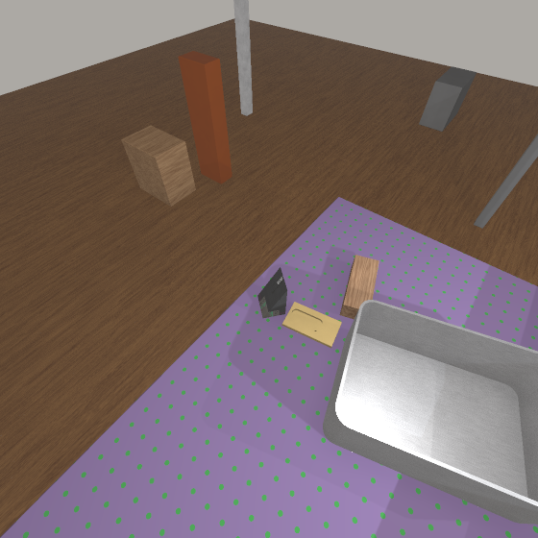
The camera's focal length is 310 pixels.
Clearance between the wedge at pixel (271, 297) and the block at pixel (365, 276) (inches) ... 4.8
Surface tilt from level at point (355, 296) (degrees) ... 0
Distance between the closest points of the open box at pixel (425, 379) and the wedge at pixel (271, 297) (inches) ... 5.5
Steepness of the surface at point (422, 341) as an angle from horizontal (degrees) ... 90
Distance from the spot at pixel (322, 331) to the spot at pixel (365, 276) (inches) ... 6.6
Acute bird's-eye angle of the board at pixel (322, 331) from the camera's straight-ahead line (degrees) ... 63
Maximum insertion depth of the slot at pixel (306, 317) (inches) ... 0.2
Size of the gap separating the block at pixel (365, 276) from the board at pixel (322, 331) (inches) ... 0.8
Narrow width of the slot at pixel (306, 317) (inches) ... 0.8
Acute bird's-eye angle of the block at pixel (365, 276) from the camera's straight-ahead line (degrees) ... 19
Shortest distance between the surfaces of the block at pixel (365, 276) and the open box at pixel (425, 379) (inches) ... 1.1
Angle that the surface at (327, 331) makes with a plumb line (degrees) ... 90
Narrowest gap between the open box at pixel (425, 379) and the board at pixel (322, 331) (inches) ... 0.8
